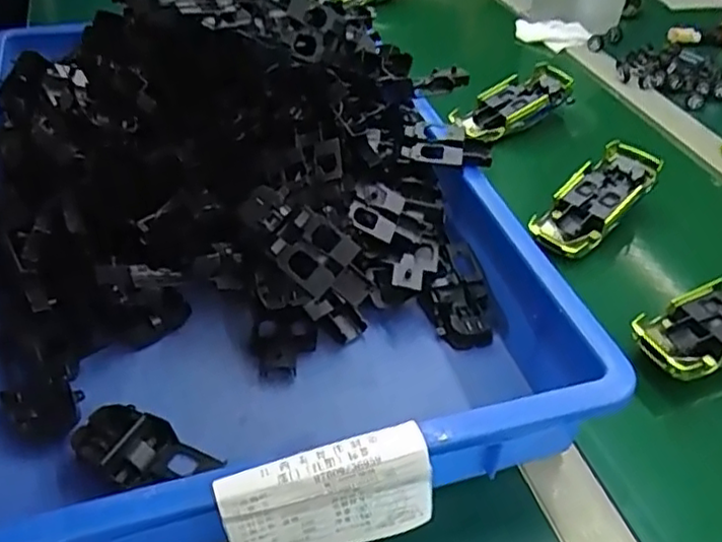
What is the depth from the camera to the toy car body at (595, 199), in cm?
58.5
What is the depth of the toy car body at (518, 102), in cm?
71.1
